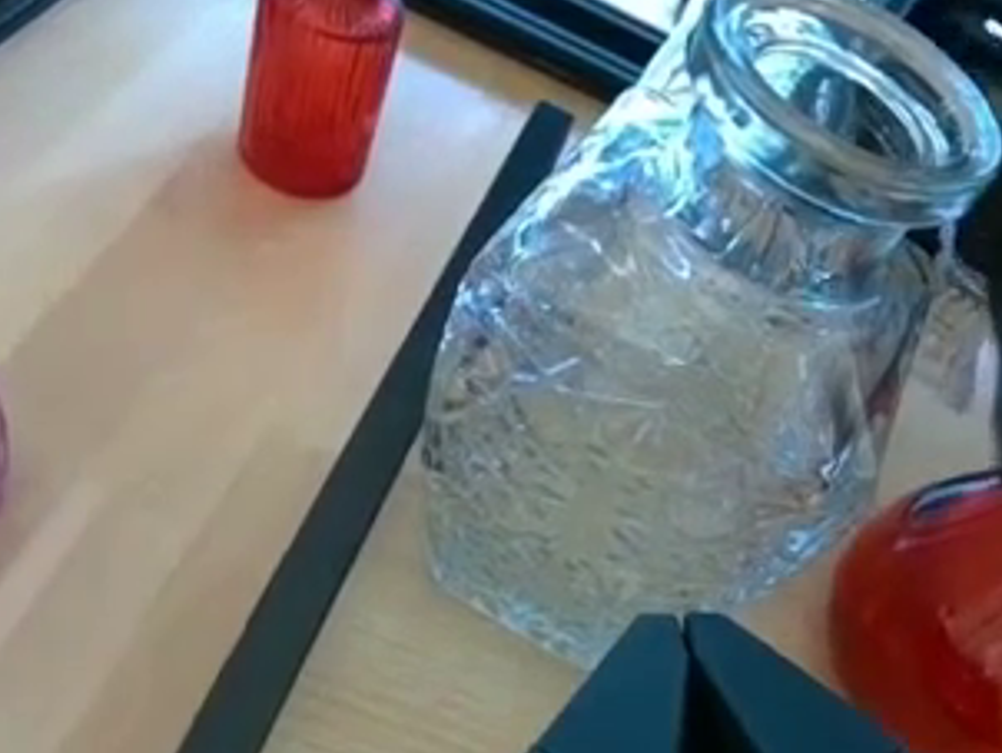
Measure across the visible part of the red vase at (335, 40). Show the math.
Actual size ~ 5.6 cm
Endpoints: (257, 30), (392, 49)
Size in pixels = sqrt((392 - 257)**2 + (49 - 30)**2) = 136 px
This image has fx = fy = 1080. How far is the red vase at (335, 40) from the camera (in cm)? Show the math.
Depth = focal length * actual size / size in pixels = 1080 * 5.6 / 136 = 44.5 cm
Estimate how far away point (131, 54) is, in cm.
50.9
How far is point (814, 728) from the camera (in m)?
0.078
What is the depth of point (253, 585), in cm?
37.1
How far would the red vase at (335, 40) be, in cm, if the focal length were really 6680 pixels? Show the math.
Depth = focal length * actual size / size in pixels = 6680 * 5.6 / 136 = 275.1 cm
